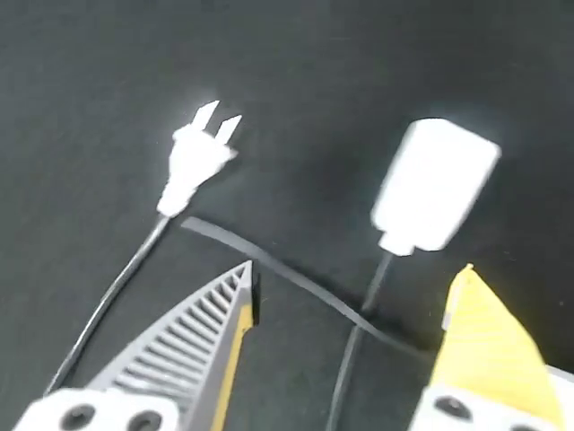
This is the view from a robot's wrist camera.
In this image, is the loose plug at column 199, row 155 over 30 cm away from the camera? (Y/N)
Answer: N
Estimate depth: the surface at column 517, row 126.
Answer: 18.4 cm
How far apart are the loose plug at column 199, row 155 and the surface at column 33, row 172 in real space, point to point?
Answer: 8.3 cm
How much distance lies between the surface at column 247, row 103 and the surface at column 211, row 227, point to point?
Answer: 6.1 cm
Depth reading at the surface at column 76, row 121?
Answer: 20.0 cm
Looking at this photo, what's the depth of the surface at column 492, row 312?
Answer: 10.5 cm
